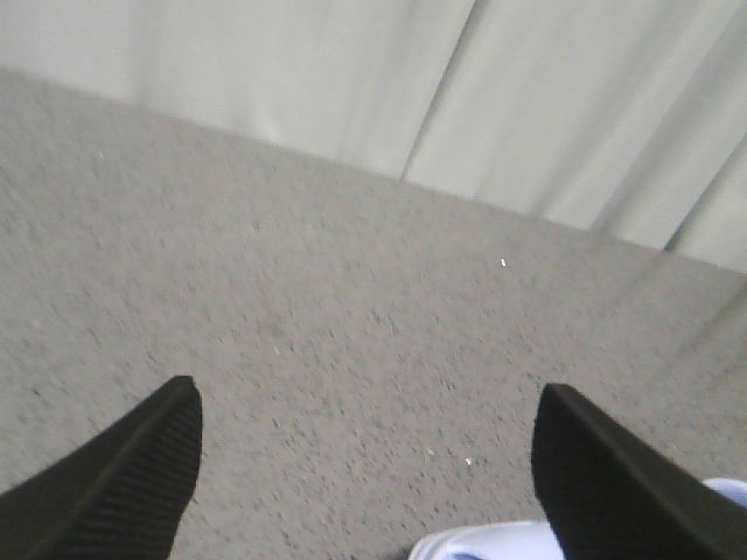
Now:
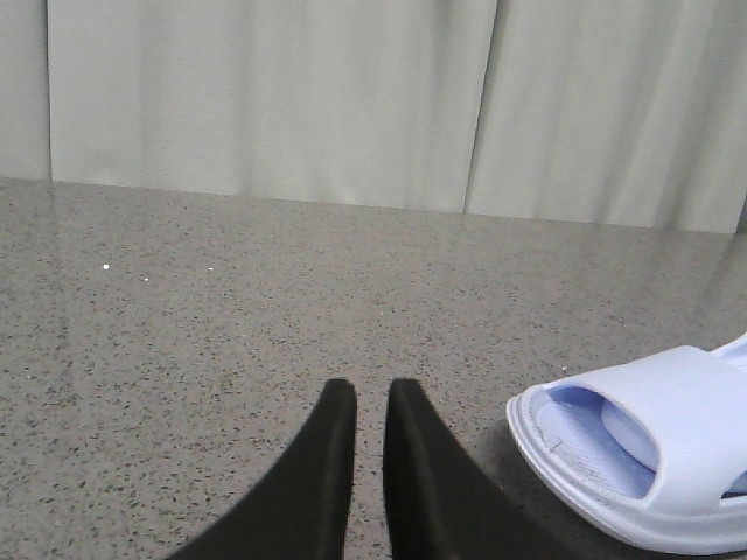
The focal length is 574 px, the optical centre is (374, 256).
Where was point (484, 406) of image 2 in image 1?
[371, 531]
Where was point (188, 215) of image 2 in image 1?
[50, 131]
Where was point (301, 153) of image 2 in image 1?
[223, 66]
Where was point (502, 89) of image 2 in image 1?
[484, 51]
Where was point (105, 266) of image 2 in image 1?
out of view
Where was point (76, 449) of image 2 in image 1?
out of view
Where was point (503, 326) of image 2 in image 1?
[414, 383]
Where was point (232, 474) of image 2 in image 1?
out of view
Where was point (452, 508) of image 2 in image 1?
on the gripper
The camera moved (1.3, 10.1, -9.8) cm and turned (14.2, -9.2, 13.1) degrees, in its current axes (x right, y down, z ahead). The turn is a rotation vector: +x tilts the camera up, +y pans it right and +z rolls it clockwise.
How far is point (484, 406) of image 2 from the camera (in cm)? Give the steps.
In image 1: (371, 531)
Lens distortion: small
Corrected for the turn = (371, 531) rotated by (-14.2, 9.2, -13.1) degrees = (565, 723)
Parallax in y = 723 - 406 = 317 px
Pixels from centre = 723 - 256 = 467 px
Depth = (focal length * move down - pixels from centre * move ahead) / parallax = (574 * 10.1 - 467 * (-9.8)) / 317 = (5797.4 - (-4576.6)) / 317 = 10374 / 317 = 32.7 cm
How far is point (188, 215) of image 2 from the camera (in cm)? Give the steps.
In image 1: (50, 131)
Lens distortion: small
Corrected for the turn = (50, 131) rotated by (-14.2, 9.2, -13.1) degrees = (161, 338)
Parallax in y = 338 - 215 = 123 px
Pixels from centre = 338 - 256 = 82 px
Depth = (focal length * move down - pixels from centre * move ahead) / parallax = (574 * 10.1 - 82 * (-9.8)) / 123 = (5797.4 - (-803.6)) / 123 = 6601 / 123 = 53.7 cm
